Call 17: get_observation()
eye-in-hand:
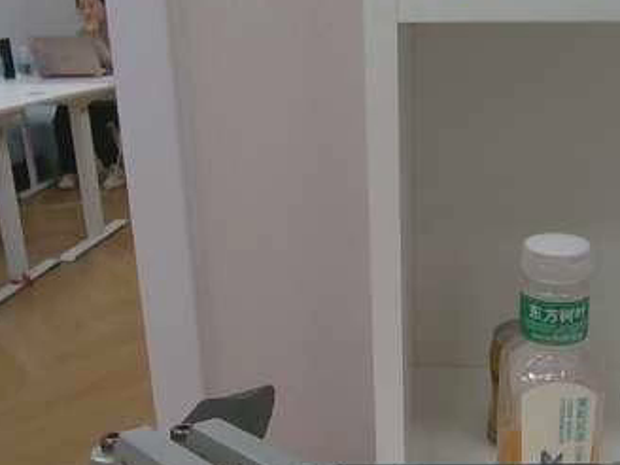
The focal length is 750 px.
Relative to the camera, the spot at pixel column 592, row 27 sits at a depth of 60.0 centimetres.
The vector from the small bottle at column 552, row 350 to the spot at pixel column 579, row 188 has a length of 26.8 centimetres.
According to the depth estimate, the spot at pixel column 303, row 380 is 75.3 centimetres from the camera.
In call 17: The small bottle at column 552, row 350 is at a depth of 42.0 centimetres.
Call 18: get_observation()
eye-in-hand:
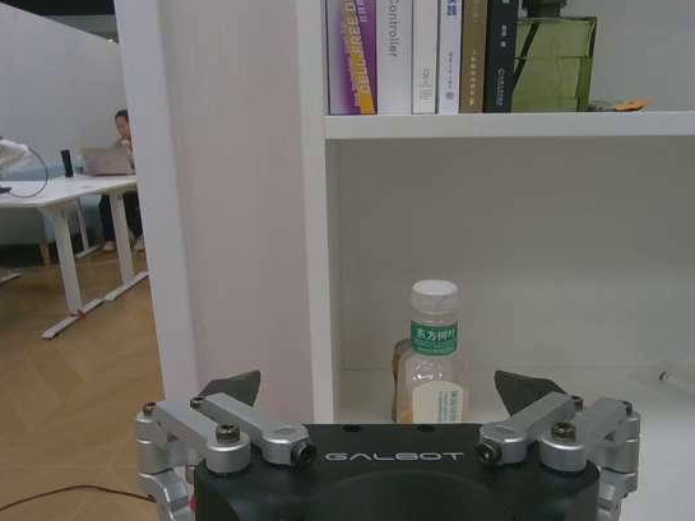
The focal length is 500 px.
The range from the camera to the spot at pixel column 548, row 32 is 48.0 centimetres.
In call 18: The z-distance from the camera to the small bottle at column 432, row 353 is 43.0 centimetres.
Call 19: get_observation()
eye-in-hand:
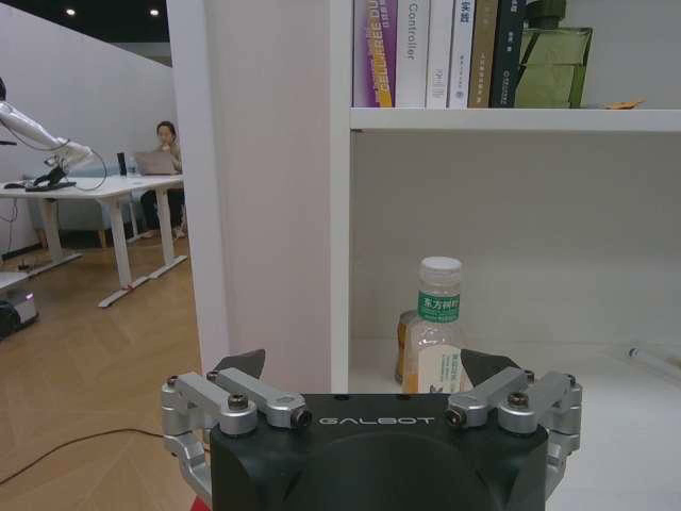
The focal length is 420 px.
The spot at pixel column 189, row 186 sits 64.1 centimetres from the camera.
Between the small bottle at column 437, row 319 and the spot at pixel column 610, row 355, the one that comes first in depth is the small bottle at column 437, row 319.
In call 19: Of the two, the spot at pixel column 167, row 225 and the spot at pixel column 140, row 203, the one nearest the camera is the spot at pixel column 167, row 225.
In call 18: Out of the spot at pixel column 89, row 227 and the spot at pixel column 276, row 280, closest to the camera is the spot at pixel column 276, row 280.
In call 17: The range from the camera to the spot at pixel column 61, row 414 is 216.1 centimetres.
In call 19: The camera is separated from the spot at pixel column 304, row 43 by 58.2 centimetres.
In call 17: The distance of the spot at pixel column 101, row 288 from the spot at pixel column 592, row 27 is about 268.6 centimetres.
